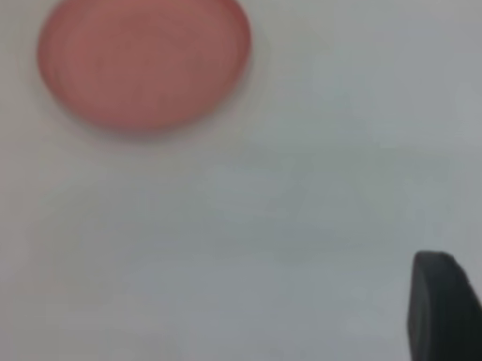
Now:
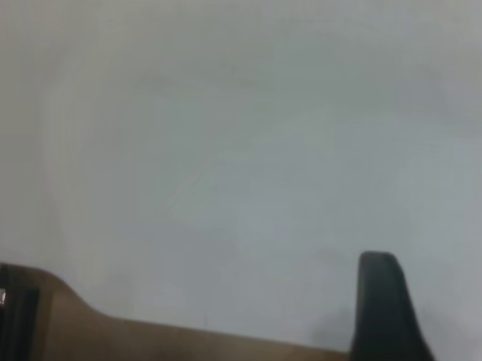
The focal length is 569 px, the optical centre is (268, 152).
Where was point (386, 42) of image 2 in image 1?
[304, 155]
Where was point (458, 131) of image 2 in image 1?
[374, 223]
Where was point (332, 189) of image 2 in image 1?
[268, 284]
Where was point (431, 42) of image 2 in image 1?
[342, 152]
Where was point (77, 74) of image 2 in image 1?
[24, 201]
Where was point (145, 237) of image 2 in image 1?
[88, 348]
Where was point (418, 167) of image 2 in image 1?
[344, 257]
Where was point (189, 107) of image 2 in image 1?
[131, 221]
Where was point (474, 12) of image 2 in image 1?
[374, 127]
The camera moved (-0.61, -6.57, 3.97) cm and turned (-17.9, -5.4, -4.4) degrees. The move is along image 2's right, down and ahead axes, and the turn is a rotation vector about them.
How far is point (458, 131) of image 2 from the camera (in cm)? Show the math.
In image 1: (374, 223)
Lens distortion: small
With the camera's turn undone = (374, 223) rotated by (17.9, 5.4, 4.4) degrees = (433, 54)
Shift in y = 54 - 131 = -77 px
Pixels from centre = 54 - 152 = -98 px
Depth = (focal length * move down - pixels from centre * move ahead) / shift = (569 * (-6.57) - (-98) * 3.97) / (-77) = (-3738.33 - (-389.06)) / (-77) = -3349.27 / (-77) = 43.5 cm
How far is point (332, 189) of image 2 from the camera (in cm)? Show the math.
In image 1: (268, 284)
Lens distortion: small
With the camera's turn undone = (268, 284) rotated by (17.9, 5.4, 4.4) degrees = (318, 106)
Shift in y = 106 - 189 = -83 px
Pixels from centre = 106 - 152 = -46 px
Depth = (focal length * move down - pixels from centre * move ahead) / shift = (569 * (-6.57) - (-46) * 3.97) / (-83) = (-3738.33 - (-182.62)) / (-83) = -3555.71 / (-83) = 42.8 cm
